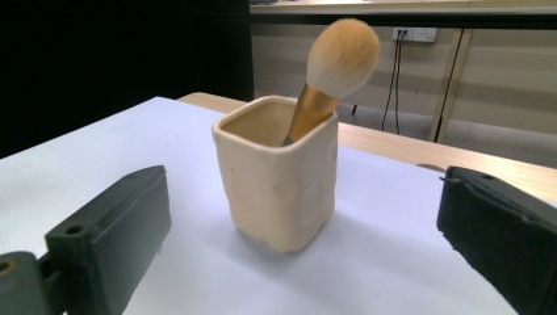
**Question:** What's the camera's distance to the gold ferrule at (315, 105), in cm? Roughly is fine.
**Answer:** About 21 cm from the camera.

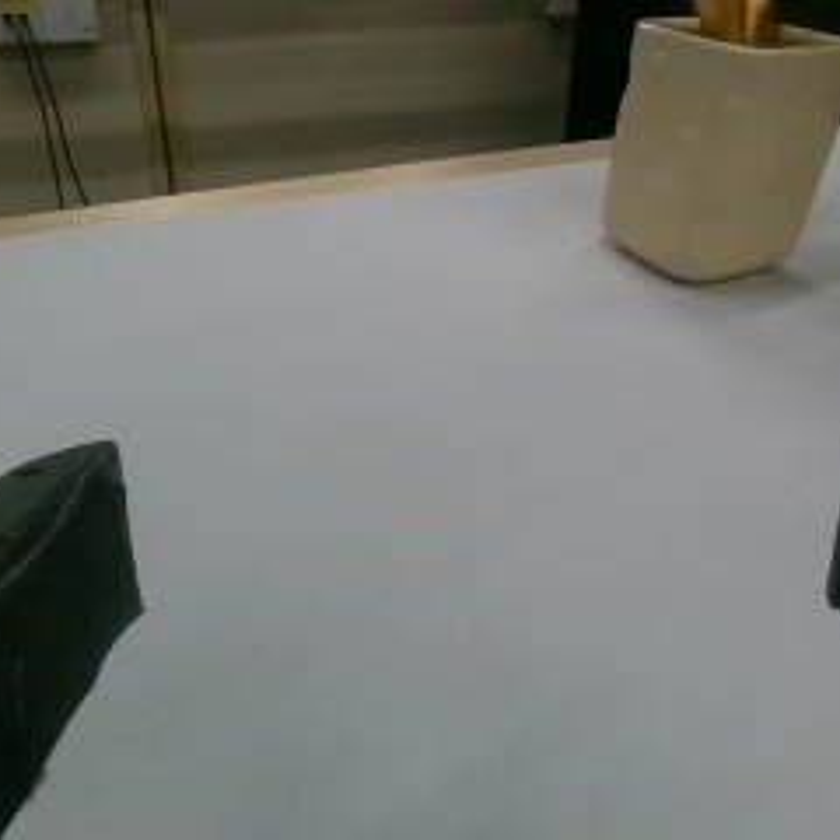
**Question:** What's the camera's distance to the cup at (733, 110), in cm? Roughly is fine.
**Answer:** About 32 cm from the camera.

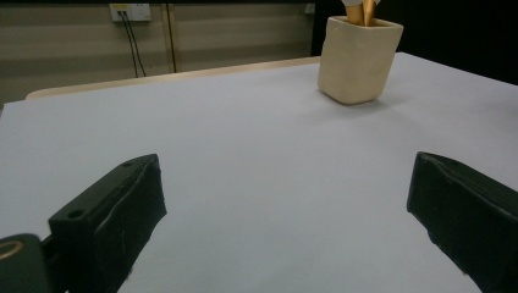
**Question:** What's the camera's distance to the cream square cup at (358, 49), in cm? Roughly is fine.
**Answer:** About 34 cm from the camera.

